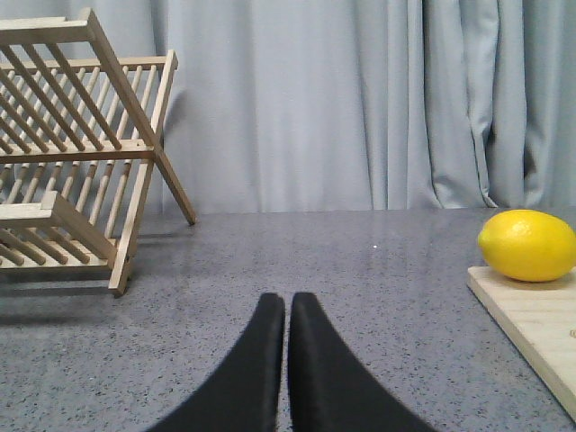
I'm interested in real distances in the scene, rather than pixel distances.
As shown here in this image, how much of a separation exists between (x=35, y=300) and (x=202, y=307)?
0.592ft

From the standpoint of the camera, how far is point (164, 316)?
413 mm

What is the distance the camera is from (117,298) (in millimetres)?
456

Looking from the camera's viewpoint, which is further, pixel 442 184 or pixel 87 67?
pixel 442 184

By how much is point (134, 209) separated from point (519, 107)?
0.596 meters

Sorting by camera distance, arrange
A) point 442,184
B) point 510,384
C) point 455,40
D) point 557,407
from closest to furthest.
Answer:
point 557,407, point 510,384, point 455,40, point 442,184

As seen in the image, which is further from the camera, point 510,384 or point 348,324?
point 348,324

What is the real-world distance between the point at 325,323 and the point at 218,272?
43.7cm

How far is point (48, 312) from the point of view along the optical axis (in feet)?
1.415

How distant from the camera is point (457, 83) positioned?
2.307ft

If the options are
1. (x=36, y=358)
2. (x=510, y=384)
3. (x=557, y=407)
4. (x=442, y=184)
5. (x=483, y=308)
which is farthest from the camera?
(x=442, y=184)

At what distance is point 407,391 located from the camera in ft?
0.956

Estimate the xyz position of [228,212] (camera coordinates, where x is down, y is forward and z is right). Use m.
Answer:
(0.027, 0.797, -0.109)

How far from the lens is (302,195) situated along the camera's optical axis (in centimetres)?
79.1

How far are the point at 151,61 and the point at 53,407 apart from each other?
0.528 m

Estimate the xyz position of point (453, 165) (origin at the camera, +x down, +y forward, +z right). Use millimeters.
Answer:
(-54, 744, 275)

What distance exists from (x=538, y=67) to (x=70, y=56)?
77.6 cm

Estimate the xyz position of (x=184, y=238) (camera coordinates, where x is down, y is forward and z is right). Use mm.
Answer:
(60, 651, -152)

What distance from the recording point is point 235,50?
0.739m

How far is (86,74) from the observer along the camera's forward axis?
707 mm

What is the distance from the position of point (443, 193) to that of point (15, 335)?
64.5cm

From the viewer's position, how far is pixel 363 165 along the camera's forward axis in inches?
30.27

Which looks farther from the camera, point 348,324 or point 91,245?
point 91,245
